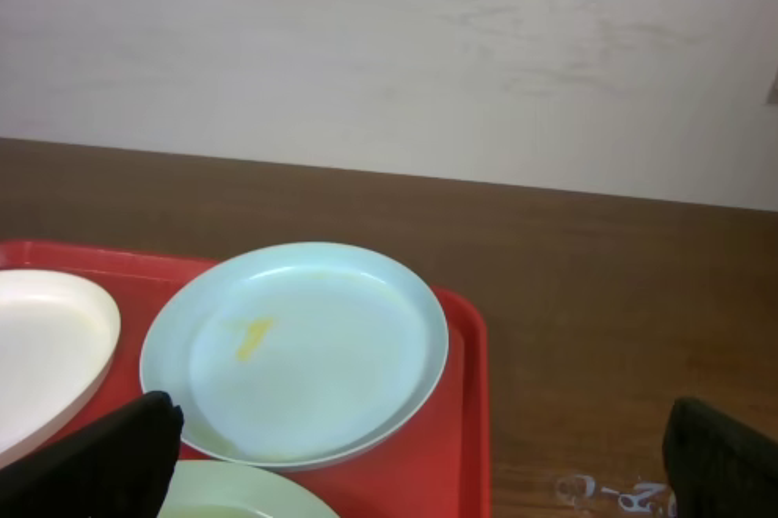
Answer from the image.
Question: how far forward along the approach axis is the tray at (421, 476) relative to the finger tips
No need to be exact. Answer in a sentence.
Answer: The forward distance from the fingertips along the gripper's pointing direction to the tray is 5 inches.

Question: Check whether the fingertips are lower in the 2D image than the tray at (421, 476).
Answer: No.

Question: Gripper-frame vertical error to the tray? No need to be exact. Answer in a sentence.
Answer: On the wrist cam picture, the tray is away from where the fingers aim, vertically, by 6 inches down.

